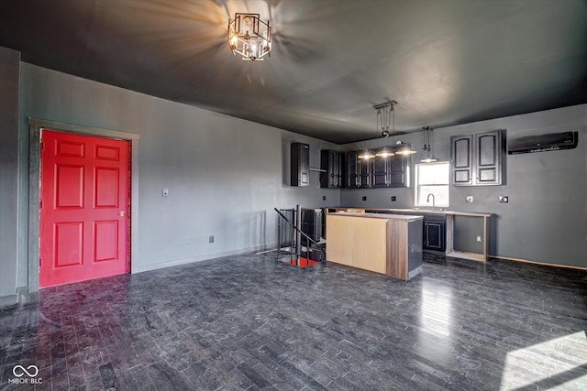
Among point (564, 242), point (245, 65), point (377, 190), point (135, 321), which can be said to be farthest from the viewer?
point (377, 190)

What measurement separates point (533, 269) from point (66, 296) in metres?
7.06

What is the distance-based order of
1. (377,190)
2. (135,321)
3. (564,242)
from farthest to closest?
(377,190)
(564,242)
(135,321)

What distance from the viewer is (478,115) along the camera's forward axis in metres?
5.21

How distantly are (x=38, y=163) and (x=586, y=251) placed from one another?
27.8 ft

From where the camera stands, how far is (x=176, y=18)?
244 centimetres

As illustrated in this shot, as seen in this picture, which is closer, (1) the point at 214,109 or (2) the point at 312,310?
(2) the point at 312,310

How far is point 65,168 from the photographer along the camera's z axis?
12.0ft

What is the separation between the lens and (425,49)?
288cm

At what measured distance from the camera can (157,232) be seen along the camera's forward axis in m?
4.43

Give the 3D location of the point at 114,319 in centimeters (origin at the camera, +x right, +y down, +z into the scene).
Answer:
(-184, 127, 270)

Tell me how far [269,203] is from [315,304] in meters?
3.44

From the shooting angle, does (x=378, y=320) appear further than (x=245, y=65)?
No

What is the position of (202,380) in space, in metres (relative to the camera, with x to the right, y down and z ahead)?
(-0.63, 1.28, 1.83)

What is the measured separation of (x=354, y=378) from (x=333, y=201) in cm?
648

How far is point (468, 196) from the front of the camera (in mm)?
5797

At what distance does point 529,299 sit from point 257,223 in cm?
462

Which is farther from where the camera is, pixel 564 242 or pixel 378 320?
pixel 564 242

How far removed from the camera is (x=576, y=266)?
4590mm

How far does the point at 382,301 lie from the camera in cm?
316

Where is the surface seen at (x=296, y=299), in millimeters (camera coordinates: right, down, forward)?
(39, 1273, 3207)

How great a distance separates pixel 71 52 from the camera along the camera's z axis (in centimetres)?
304

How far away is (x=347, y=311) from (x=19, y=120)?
4.60 meters
